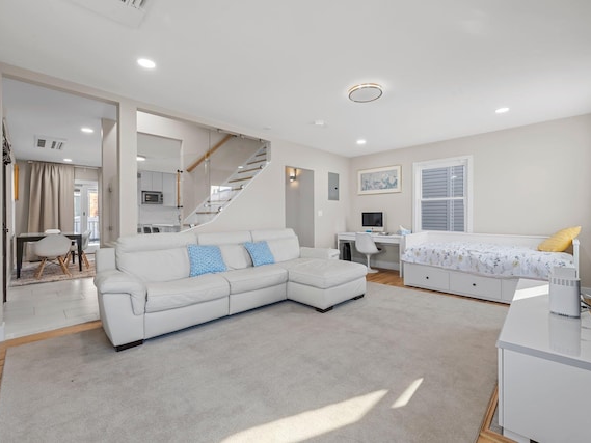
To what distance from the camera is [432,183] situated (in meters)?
5.54

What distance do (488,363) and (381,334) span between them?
824mm

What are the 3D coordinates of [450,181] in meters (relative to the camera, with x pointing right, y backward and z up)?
(2.74, -5.31, 0.72)

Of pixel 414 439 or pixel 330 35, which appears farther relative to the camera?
pixel 330 35

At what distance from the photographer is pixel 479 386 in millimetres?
1891

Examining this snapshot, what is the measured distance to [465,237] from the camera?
4.97 metres

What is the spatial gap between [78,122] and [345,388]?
208 inches

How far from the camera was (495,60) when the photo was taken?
8.45ft

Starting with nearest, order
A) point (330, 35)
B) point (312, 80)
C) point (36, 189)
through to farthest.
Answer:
1. point (330, 35)
2. point (312, 80)
3. point (36, 189)

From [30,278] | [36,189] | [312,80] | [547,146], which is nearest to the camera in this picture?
[312,80]

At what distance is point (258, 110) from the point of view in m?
3.82

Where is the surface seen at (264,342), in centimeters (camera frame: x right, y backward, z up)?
(-27, -256, -104)

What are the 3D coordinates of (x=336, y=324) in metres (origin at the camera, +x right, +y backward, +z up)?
(0.40, -2.97, -1.02)

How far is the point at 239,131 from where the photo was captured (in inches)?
180

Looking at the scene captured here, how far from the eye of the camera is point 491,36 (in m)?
2.24

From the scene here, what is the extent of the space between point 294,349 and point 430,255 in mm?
2756

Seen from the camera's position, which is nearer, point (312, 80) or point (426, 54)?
point (426, 54)

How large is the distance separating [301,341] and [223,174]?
9.54ft

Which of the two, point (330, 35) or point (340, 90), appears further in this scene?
point (340, 90)

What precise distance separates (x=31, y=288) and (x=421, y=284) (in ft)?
18.8

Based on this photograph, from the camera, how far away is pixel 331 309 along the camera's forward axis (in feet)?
11.2

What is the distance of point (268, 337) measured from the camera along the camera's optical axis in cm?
266

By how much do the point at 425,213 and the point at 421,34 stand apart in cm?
393
